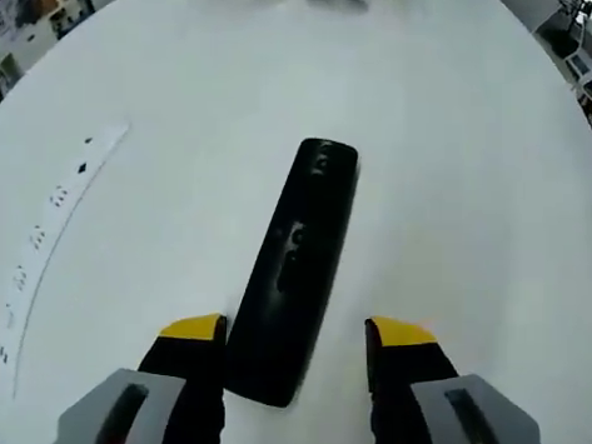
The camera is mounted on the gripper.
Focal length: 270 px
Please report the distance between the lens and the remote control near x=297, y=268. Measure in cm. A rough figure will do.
Estimated at 13 cm.
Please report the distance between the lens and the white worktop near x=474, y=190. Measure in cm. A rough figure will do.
Estimated at 17 cm.
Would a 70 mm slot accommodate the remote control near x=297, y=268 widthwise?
Yes
